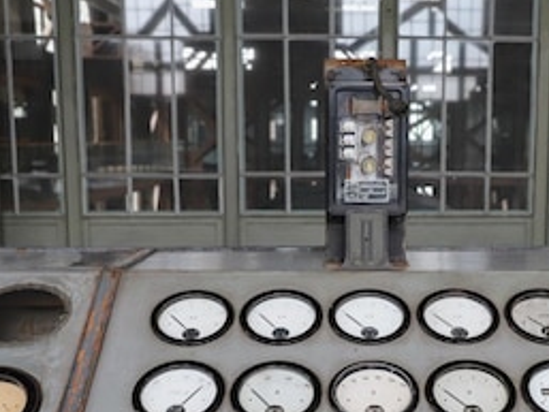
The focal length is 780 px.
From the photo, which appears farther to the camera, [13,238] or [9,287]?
[13,238]

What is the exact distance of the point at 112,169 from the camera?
5.55m

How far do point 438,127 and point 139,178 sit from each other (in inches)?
81.6

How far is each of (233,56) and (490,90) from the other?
175cm

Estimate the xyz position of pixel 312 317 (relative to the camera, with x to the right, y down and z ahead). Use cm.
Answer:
(9, 25, 174)

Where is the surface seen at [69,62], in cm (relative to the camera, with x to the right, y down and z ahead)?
(-134, -93, 552)

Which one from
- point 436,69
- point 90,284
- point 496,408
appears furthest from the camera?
point 436,69

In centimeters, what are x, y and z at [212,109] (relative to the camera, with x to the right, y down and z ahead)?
(-40, -64, 548)

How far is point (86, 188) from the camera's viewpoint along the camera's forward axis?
18.2 feet

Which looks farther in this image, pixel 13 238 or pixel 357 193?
pixel 13 238

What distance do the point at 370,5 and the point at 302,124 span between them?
3.02ft

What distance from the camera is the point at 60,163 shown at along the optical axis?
5.53 m

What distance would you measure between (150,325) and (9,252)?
0.65 metres

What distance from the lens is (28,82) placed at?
5.57 meters

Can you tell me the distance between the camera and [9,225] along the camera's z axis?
5535 millimetres

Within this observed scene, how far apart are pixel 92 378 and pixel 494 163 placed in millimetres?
4205

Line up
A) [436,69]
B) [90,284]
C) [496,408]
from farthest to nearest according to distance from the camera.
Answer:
[436,69] > [90,284] > [496,408]

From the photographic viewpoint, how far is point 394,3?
210 inches

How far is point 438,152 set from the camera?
17.6ft

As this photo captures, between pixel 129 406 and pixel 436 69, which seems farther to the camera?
pixel 436 69

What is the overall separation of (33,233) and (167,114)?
1225 millimetres

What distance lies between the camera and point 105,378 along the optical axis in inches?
64.1

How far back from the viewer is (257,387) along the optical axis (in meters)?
1.59
